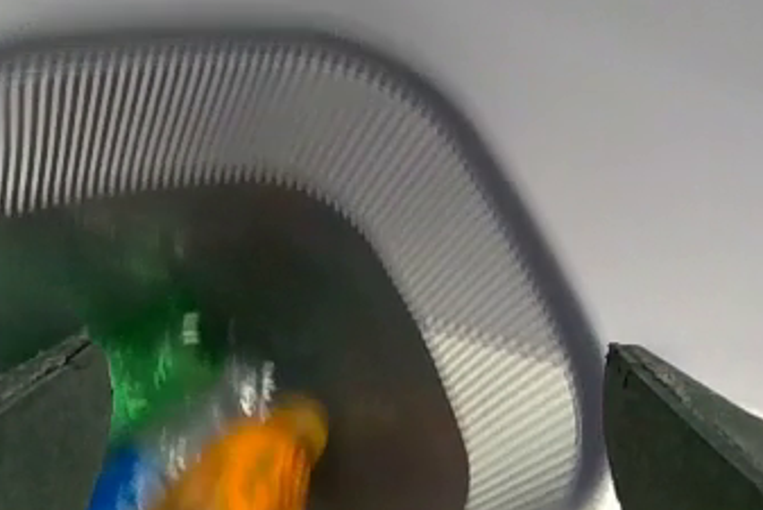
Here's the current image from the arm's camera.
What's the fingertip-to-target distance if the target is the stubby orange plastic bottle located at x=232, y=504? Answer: Roughly 310 mm.
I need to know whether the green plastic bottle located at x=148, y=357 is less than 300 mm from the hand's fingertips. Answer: No.
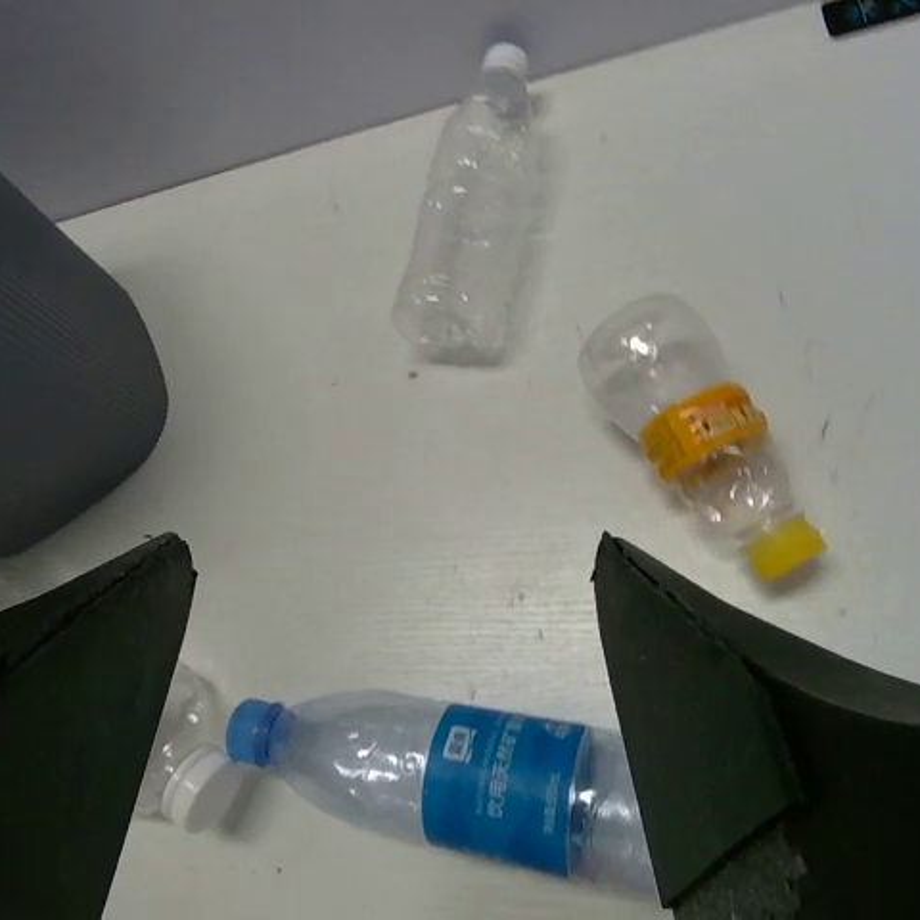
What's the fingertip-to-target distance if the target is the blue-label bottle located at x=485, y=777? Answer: Roughly 205 mm.
